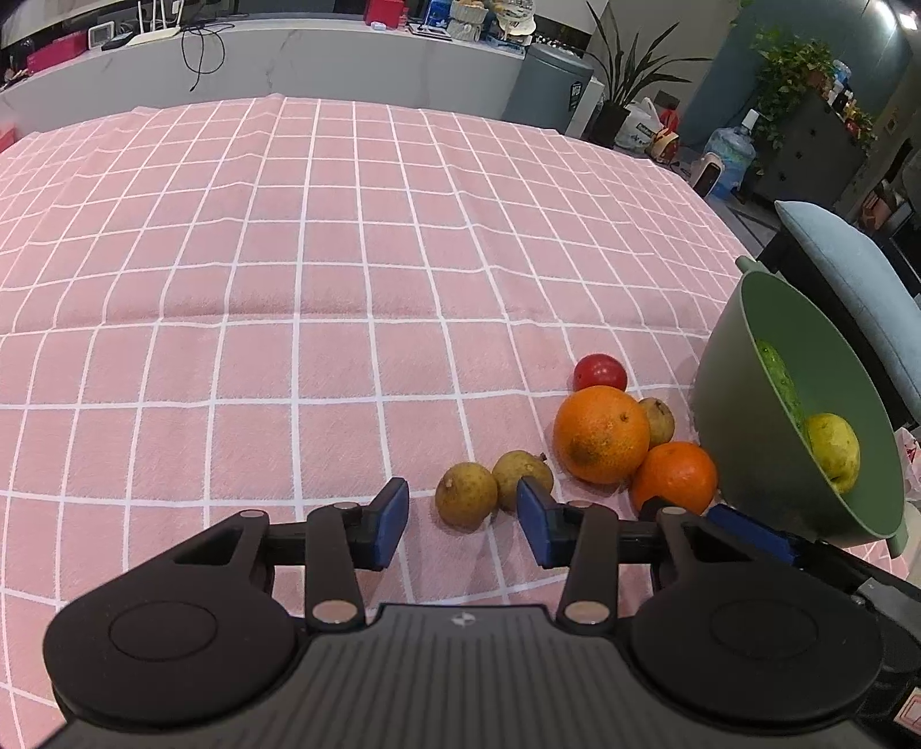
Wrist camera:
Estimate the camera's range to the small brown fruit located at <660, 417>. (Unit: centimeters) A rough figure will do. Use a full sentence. Looking through the camera, the small brown fruit located at <660, 417> is about 21 centimeters away.
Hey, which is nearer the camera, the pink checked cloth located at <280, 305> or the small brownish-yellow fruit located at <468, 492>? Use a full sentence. Out of the pink checked cloth located at <280, 305> and the small brownish-yellow fruit located at <468, 492>, closest to the camera is the small brownish-yellow fruit.
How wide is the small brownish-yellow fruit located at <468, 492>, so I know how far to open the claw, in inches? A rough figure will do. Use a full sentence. Measured across, the small brownish-yellow fruit located at <468, 492> comes to 1 inch.
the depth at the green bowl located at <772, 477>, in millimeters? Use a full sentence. Relative to the camera, the green bowl located at <772, 477> sits at a depth of 172 millimeters.
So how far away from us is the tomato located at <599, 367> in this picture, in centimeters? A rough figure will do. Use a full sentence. The range from the camera to the tomato located at <599, 367> is 22 centimeters.
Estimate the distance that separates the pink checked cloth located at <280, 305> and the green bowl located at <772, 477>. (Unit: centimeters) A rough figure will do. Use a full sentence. In the real scene, the pink checked cloth located at <280, 305> and the green bowl located at <772, 477> are separated by 27 centimeters, point to point.
